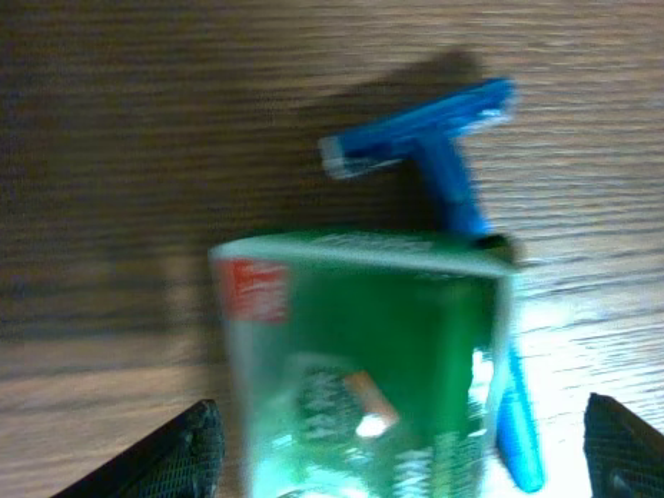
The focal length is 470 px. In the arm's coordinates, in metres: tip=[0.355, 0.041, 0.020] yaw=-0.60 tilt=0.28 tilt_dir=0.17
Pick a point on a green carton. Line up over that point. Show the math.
Green carton: at (361, 374)
Where the gripper would land: (385, 426)
Error right in the picture ≈ -0.006 m
Error up in the picture ≈ 0.016 m
Picture right, in the arm's axes = (cos(yaw), sin(yaw)) = (cos(-0.60), sin(-0.60)) = (0.825, -0.565)
Picture up, in the arm's axes = (-sin(yaw), cos(yaw)) = (0.565, 0.825)
Move = error right × picture right + error up × picture up = -0.006 × (0.825, -0.565) + 0.016 × (0.565, 0.825) = (0.004, 0.017) m
Target = tip + move = (0.355, 0.041) + (0.004, 0.017) = (0.359, 0.058) m
Distance to move = √(0.004² + 0.017²) = 0.017 m
Lined up before the move (within 0.02 m)? 0.017 < 0.02, so yes
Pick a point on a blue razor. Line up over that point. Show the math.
Blue razor: at (455, 171)
Where the gripper would land: (385, 426)
Error right in the picture ≈ 0.019 m
Error up in the picture ≈ 0.050 m
Picture right, in the arm's axes = (cos(yaw), sin(yaw)) = (cos(-0.60), sin(-0.60)) = (0.825, -0.565)
Picture up, in the arm's axes = (-sin(yaw), cos(yaw)) = (0.565, 0.825)
Move = error right × picture right + error up × picture up = 0.019 × (0.825, -0.565) + 0.050 × (0.565, 0.825) = (0.044, 0.031) m
Target = tip + move = (0.355, 0.041) + (0.044, 0.031) = (0.399, 0.072) m
Distance to move = √(0.044² + 0.031²) = 0.054 m
Lined up before the move (within 0.02 m)? 0.054 ≥ 0.02, so no
